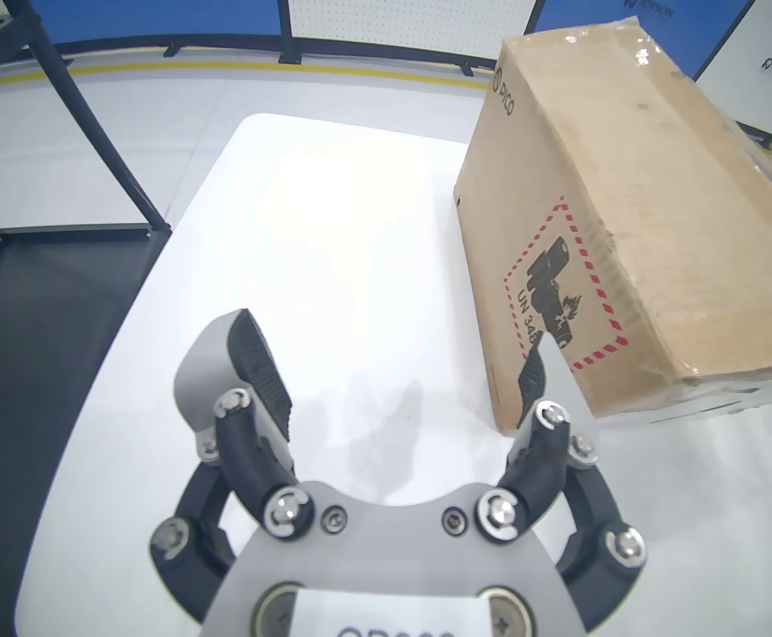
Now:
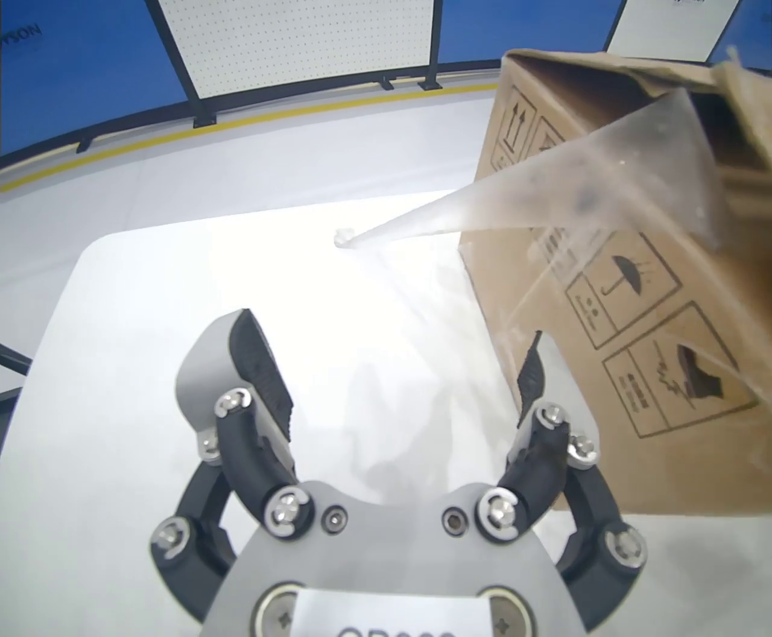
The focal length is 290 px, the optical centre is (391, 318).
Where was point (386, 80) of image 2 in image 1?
[468, 66]
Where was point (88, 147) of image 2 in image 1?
[175, 54]
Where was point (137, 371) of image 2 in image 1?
[289, 205]
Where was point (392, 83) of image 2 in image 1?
[473, 70]
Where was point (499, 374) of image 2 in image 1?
hidden
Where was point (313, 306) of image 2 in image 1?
[416, 200]
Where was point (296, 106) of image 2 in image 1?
[378, 67]
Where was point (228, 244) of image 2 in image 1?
[357, 145]
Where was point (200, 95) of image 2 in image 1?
[293, 33]
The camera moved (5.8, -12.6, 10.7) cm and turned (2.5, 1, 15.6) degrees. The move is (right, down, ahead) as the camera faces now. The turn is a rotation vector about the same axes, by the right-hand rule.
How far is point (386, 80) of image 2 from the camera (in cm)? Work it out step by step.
Same point in image 1: (468, 66)
Lens distortion: too large to triangulate
Estimated depth ≈ 179.2 cm
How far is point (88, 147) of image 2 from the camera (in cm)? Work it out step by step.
Same point in image 1: (175, 54)
Lens distortion: too large to triangulate
Estimated depth ≈ 156.3 cm
